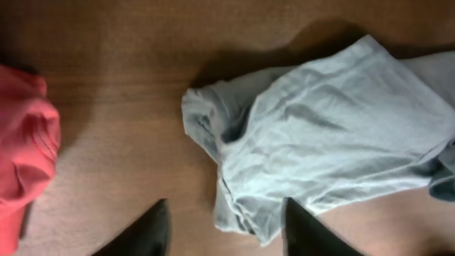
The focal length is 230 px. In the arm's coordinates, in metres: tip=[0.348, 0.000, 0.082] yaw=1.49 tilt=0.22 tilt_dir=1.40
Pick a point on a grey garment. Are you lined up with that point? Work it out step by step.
Grey garment: pixel (323, 132)
Spot straight below the gripper: (201, 121)
Offset right in the picture: about 0.093 m
Offset up in the picture: about -0.012 m
Picture right, in the arm's axes = (cos(yaw), sin(yaw)) = (cos(1.49), sin(1.49)) = (0.081, 0.997)
Picture up, in the arm's axes = (-sin(yaw), cos(yaw)) = (-0.997, 0.081)
Move = offset right * picture right + offset up * picture up = 0.093 * (0.081, 0.997) + (-0.012) * (-0.997, 0.081) = (0.019, 0.092) m
Target = tip + move = (0.348, 0.000) + (0.019, 0.092) = (0.367, 0.092) m
Distance to move = sqrt(0.019^2 + 0.092^2) = 0.094 m
Lined up (within 0.02 m)? 0.094 >= 0.02, so no
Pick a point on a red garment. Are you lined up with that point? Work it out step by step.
Red garment: pixel (33, 168)
Spot straight below the gripper: (201, 121)
Offset right in the picture: about -0.101 m
Offset up in the picture: about -0.009 m
Picture right, in the arm's axes = (cos(yaw), sin(yaw)) = (cos(1.49), sin(1.49)) = (0.081, 0.997)
Picture up, in the arm's axes = (-sin(yaw), cos(yaw)) = (-0.997, 0.081)
Move = offset right * picture right + offset up * picture up = -0.101 * (0.081, 0.997) + (-0.009) * (-0.997, 0.081) = (0.001, -0.101) m
Target = tip + move = (0.348, 0.000) + (0.001, -0.101) = (0.349, -0.101) m
Distance to move = sqrt(0.001^2 + (-0.101)^2) = 0.101 m
Lined up (within 0.02 m)? 0.101 >= 0.02, so no
